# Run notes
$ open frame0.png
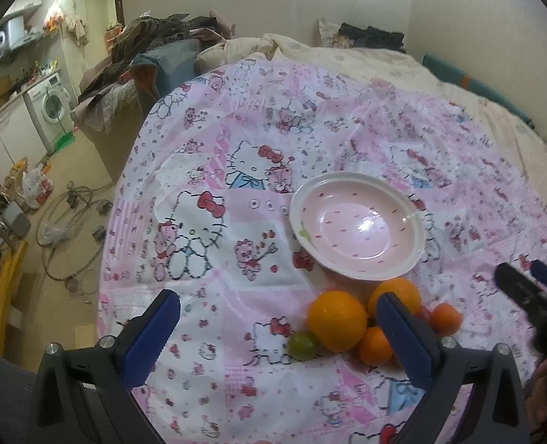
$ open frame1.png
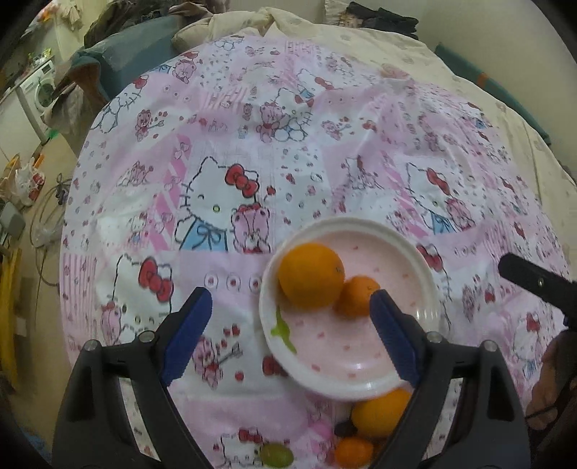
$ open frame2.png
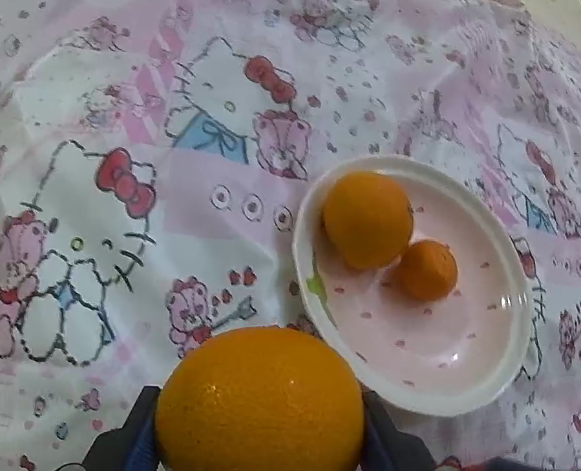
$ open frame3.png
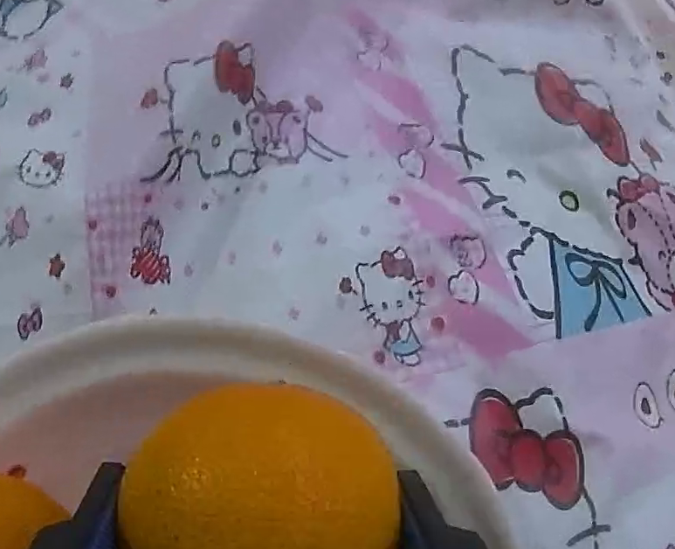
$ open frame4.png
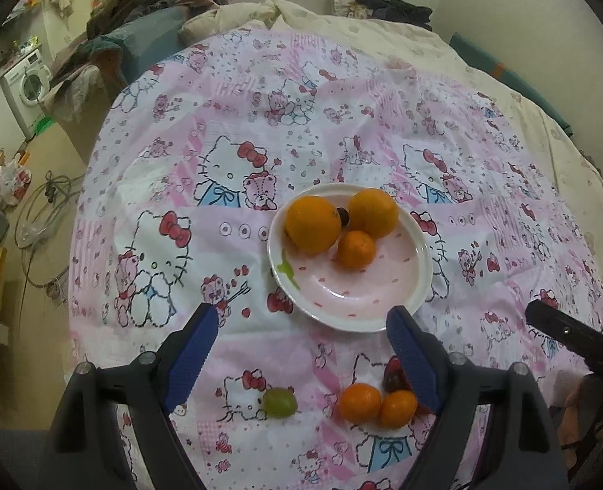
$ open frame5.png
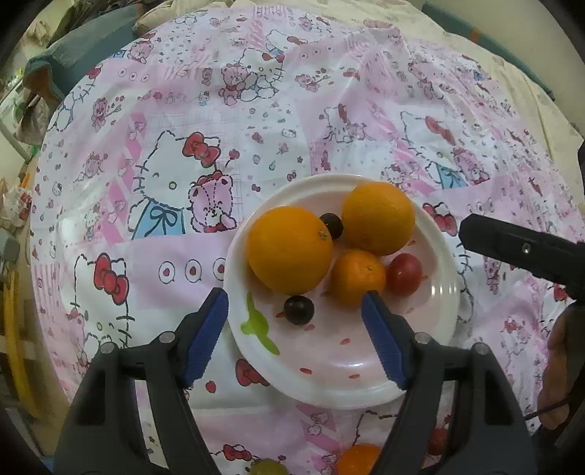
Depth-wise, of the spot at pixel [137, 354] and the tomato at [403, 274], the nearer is the spot at pixel [137, 354].
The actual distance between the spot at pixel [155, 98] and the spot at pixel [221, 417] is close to 14 inches.
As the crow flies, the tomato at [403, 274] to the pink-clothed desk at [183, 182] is 8 inches.
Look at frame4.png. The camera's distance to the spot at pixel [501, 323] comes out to 10 inches.
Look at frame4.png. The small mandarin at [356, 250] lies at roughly 11 inches from the camera.
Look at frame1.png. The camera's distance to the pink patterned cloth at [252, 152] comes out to 12 inches.
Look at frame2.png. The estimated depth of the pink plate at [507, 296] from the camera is 11 inches.
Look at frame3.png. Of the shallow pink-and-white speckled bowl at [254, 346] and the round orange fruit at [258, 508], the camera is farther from the shallow pink-and-white speckled bowl.
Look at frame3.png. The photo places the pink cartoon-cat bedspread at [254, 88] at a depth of 8 inches.
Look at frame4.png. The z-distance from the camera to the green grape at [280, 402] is 7 inches.
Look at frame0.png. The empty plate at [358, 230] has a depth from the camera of 13 inches.
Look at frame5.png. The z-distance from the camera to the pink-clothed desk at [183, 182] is 8 inches.
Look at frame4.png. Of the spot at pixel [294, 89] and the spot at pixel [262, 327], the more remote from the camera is the spot at pixel [294, 89].
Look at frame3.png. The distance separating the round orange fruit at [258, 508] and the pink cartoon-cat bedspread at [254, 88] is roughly 6 inches.
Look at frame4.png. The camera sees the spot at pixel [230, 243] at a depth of 10 inches.
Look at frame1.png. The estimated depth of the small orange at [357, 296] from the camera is 8 inches.
